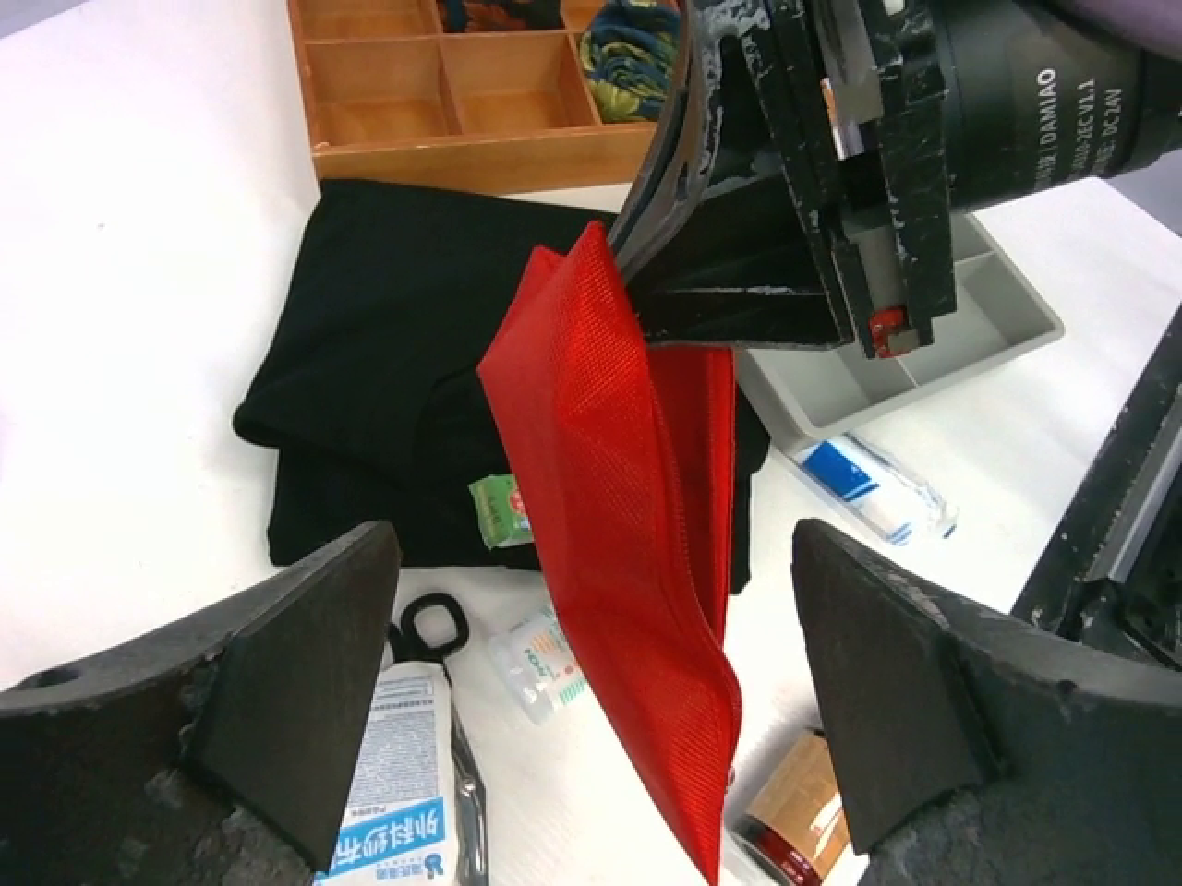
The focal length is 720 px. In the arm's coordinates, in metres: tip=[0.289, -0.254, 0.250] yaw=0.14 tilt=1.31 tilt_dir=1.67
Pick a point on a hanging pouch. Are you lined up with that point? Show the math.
Hanging pouch: at (628, 536)
Going straight down, the gripper lands at: (574, 571)
Gap right in the picture: about 0.012 m
Gap up in the picture: about 0.005 m
Picture right, in the arm's axes = (cos(yaw), sin(yaw)) = (cos(0.14), sin(0.14)) = (0.990, 0.140)
Picture up, in the arm's axes = (-sin(yaw), cos(yaw)) = (-0.140, 0.990)
Move = gap right * picture right + gap up * picture up = 0.012 * (0.990, 0.140) + 0.005 * (-0.140, 0.990) = (0.011, 0.007) m
Target = tip + move = (0.289, -0.254) + (0.011, 0.007) = (0.300, -0.247) m
Distance to move = sqrt(0.011^2 + 0.007^2) = 0.013 m
Lined up (within 0.02 m)? 0.013 < 0.02, so yes
